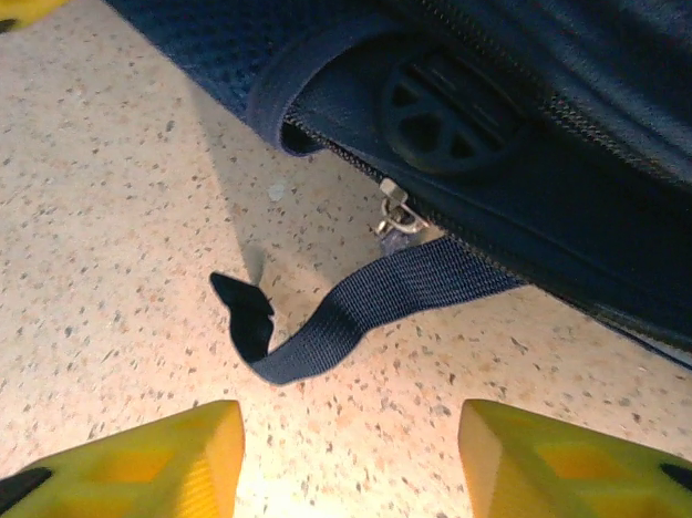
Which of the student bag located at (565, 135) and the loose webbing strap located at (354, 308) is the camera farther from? the loose webbing strap
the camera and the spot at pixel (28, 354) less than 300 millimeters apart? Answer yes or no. yes
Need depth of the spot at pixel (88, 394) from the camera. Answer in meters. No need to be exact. approx. 0.19 meters
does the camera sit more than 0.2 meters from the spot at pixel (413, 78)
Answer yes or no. no
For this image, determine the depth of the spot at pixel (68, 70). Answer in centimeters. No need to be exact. approx. 22 centimeters
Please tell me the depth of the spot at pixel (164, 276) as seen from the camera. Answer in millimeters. approx. 188 millimeters
